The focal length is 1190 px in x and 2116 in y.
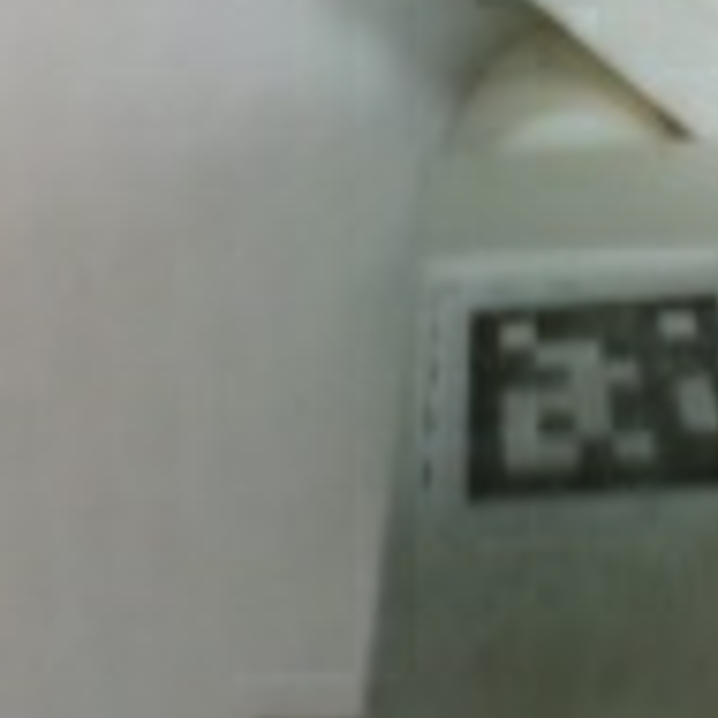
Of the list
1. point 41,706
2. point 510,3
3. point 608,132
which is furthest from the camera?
point 41,706

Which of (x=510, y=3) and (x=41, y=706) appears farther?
(x=41, y=706)

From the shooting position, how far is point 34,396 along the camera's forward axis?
0.511 feet

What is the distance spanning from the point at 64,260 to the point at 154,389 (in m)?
0.014

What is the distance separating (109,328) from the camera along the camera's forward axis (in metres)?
0.153

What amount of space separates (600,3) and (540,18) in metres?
0.027

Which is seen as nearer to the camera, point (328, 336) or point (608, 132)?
point (608, 132)

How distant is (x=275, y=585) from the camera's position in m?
0.157

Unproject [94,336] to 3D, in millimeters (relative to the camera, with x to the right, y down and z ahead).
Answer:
(-32, -2, 153)

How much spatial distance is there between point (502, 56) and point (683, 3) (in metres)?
0.032

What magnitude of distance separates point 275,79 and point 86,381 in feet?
0.105

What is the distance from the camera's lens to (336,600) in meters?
0.156

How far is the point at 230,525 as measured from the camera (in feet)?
0.511

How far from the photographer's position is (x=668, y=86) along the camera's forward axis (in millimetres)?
112

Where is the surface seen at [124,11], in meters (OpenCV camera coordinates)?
(-0.027, -0.023, 0.145)

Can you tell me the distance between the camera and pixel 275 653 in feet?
0.520

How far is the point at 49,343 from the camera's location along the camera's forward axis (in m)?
0.154
